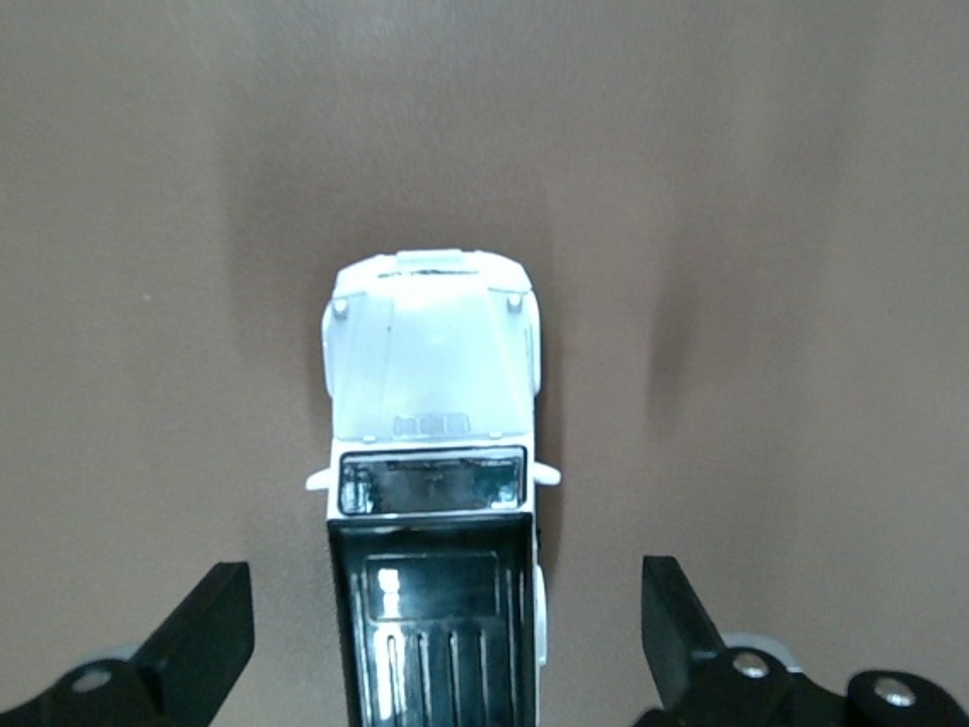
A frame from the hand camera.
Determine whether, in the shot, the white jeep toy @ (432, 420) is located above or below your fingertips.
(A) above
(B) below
(A) above
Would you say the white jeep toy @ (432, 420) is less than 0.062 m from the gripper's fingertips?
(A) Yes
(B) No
(A) Yes
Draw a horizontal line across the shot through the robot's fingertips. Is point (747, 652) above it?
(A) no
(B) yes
(A) no
